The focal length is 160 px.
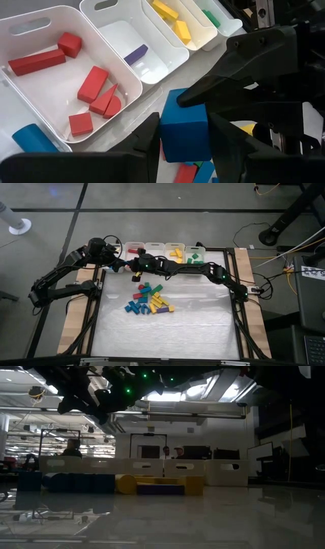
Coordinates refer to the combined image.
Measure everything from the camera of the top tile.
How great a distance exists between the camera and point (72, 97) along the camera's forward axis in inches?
11.47

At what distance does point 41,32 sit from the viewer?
268 millimetres

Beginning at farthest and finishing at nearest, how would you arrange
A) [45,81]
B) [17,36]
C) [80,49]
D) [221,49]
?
[221,49], [80,49], [45,81], [17,36]

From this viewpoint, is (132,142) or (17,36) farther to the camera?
(17,36)

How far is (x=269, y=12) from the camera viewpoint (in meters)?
0.120

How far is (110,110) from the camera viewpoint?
11.15 inches

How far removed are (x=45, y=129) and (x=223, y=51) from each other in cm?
50.5

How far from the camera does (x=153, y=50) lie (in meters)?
0.408

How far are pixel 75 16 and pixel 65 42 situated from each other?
5.0 centimetres

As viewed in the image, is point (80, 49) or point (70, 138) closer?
point (70, 138)

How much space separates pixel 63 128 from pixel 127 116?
10.9 centimetres

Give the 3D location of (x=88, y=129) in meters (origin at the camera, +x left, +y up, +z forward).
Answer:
(0.118, -0.058, 0.255)

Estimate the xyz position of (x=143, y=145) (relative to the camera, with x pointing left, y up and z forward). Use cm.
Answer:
(0.8, -2.1, 6.5)

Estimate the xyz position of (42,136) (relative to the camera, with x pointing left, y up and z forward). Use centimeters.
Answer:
(17.3, -6.2, 23.2)

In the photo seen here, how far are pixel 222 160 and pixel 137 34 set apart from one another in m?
0.384

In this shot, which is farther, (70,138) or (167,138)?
(70,138)

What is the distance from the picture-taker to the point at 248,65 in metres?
0.111

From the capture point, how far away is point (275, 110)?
0.119m

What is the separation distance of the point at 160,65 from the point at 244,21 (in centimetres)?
41.5

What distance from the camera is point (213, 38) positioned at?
1.446ft

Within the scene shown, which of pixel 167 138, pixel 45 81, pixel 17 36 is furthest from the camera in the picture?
pixel 45 81

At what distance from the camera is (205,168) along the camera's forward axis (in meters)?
0.335

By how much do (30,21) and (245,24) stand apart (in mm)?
636
